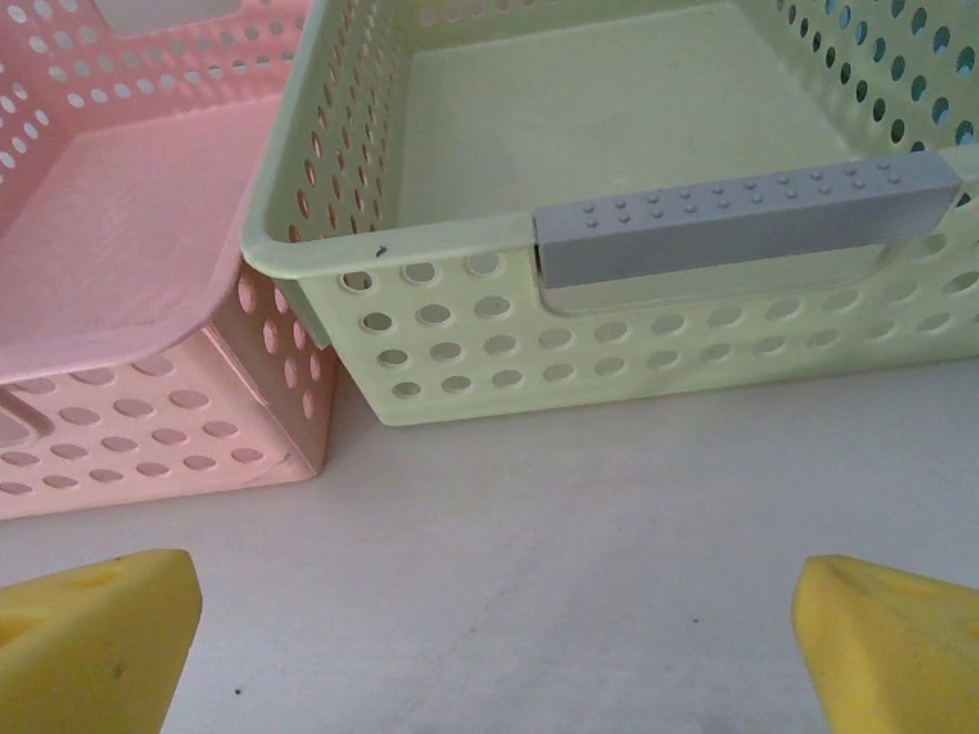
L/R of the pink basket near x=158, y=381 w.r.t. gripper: left
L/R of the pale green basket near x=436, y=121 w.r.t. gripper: left
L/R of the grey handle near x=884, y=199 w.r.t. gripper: right
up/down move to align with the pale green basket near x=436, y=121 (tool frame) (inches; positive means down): -1.8
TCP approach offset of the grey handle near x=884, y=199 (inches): 1.9
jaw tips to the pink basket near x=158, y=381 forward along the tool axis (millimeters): 53
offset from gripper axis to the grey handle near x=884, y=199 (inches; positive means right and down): 2.9, -2.0
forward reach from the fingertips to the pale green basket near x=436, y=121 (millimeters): 257
